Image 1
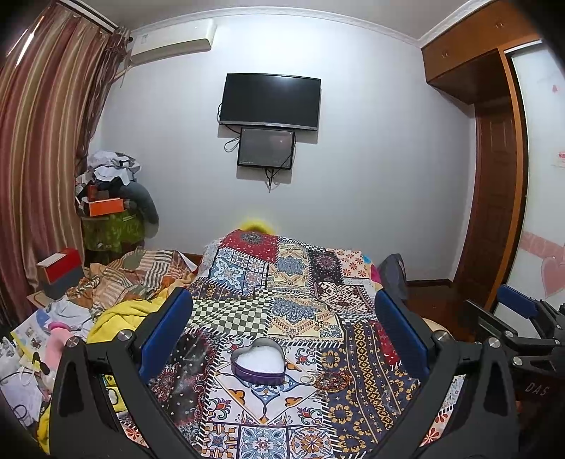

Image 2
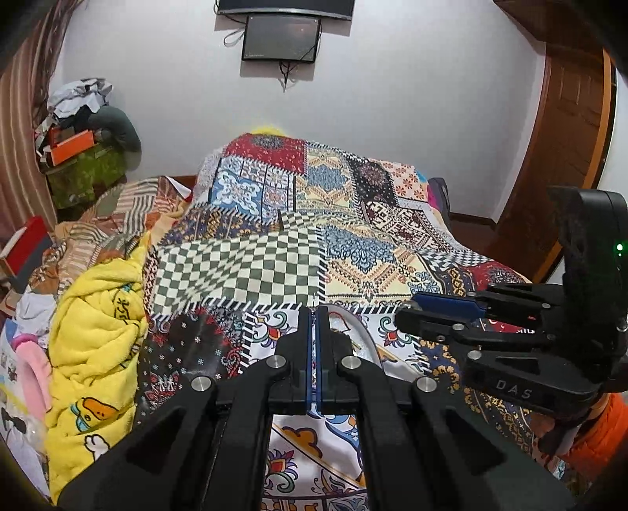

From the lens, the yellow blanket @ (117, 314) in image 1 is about 415 millimeters away.
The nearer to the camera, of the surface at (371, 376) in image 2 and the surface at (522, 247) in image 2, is the surface at (371, 376) in image 2.
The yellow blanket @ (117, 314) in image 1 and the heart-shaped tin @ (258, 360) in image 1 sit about 404 millimeters from each other.
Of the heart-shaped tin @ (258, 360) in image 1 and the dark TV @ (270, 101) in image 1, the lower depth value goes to the heart-shaped tin.
